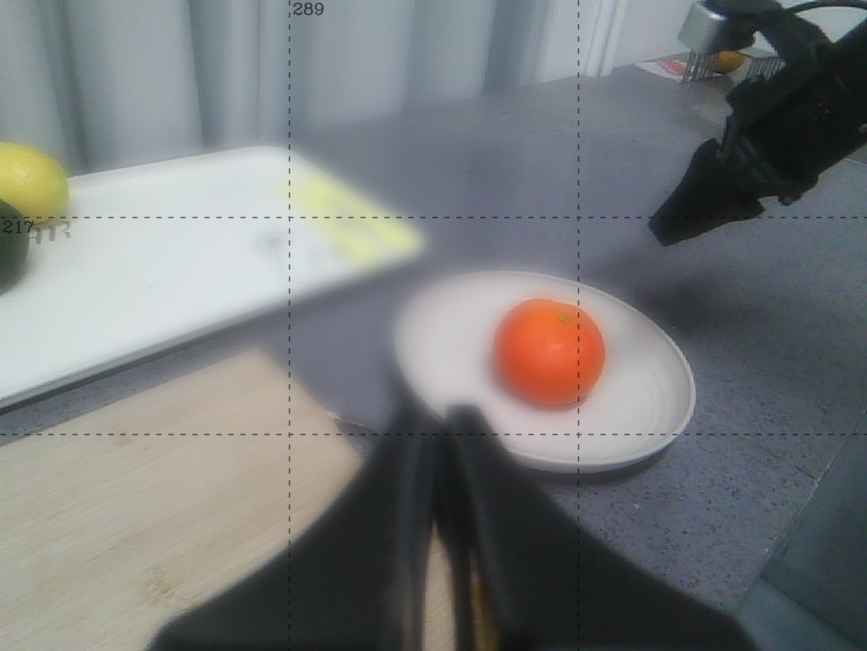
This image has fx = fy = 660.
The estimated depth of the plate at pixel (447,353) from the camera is 0.468 m.
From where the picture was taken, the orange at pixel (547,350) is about 0.408 m away.
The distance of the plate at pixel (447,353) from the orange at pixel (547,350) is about 0.085 m.
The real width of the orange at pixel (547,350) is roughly 0.071 m.
